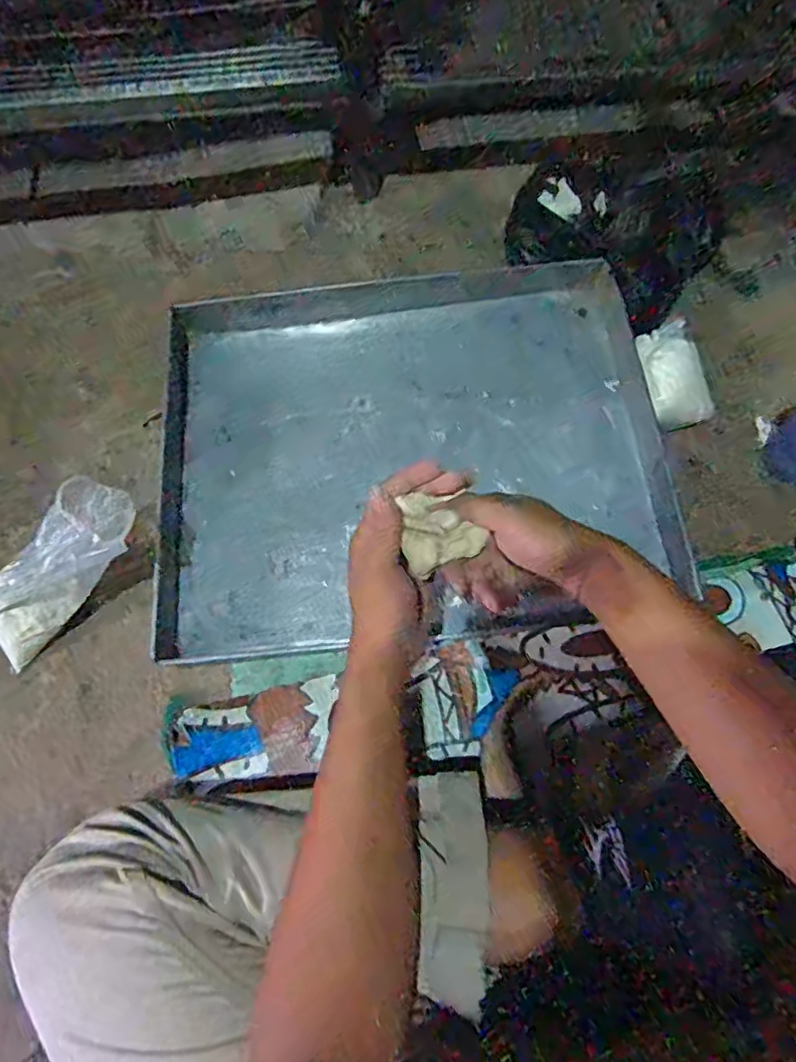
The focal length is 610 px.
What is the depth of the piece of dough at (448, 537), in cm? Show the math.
Edge pixels: (401, 537), (489, 537)
Physical span ≈ 6.3 cm
Span in pixels = 489 - 401 = 88 px
Depth = focal length × physical span / span in pixels = 610 × 6.3 / 88 = 43.7 cm
